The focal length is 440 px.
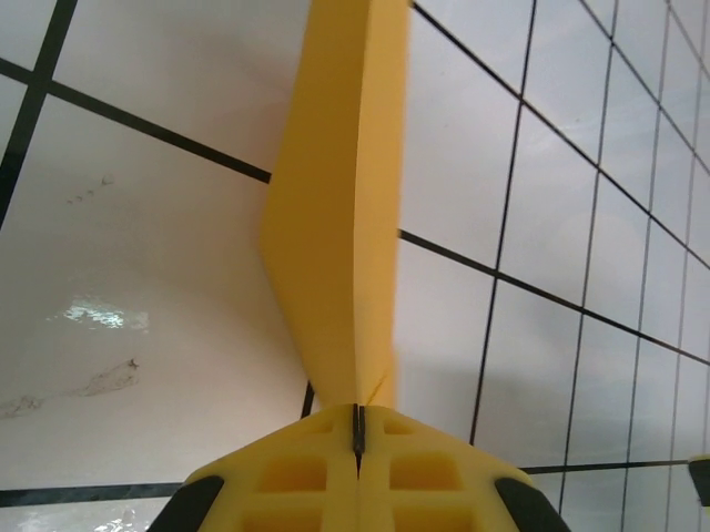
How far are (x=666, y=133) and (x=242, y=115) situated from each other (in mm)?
407

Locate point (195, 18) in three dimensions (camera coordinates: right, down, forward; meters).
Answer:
(-0.048, -0.076, 0.133)

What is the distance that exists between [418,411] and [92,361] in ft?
0.42

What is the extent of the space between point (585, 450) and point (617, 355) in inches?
3.03

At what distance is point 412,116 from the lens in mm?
189

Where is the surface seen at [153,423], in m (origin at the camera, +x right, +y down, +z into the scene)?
(-0.057, 0.044, 0.125)

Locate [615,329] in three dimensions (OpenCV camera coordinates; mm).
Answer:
(191, 45, 317)

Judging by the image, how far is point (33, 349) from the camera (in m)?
0.11

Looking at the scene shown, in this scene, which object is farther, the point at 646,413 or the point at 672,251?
the point at 672,251

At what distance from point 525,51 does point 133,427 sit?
0.860 feet

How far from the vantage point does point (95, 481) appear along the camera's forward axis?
4.56 inches

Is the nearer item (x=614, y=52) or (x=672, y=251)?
(x=614, y=52)

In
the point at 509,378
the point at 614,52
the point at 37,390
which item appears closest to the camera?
the point at 37,390

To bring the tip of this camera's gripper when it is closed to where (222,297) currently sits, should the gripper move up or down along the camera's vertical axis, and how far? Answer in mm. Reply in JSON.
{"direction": "up", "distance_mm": 25}

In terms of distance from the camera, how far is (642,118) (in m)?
0.35

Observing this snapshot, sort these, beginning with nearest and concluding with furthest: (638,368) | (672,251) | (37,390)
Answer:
(37,390) < (638,368) < (672,251)

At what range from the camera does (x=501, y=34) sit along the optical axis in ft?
0.76

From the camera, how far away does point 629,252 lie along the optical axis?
33.4 centimetres

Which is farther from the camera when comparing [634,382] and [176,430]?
[634,382]

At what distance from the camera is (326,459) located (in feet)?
0.23

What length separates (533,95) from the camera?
250 mm

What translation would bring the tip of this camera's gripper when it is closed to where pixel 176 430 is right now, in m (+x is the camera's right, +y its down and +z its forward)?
(-0.053, 0.014, 0.035)

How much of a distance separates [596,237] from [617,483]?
0.18 meters

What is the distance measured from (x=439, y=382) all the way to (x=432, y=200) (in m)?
0.08

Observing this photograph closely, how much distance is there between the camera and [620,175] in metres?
0.33

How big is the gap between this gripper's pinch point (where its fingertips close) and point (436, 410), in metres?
0.12

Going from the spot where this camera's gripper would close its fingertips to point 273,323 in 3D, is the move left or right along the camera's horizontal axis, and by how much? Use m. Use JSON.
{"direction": "left", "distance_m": 0.028}
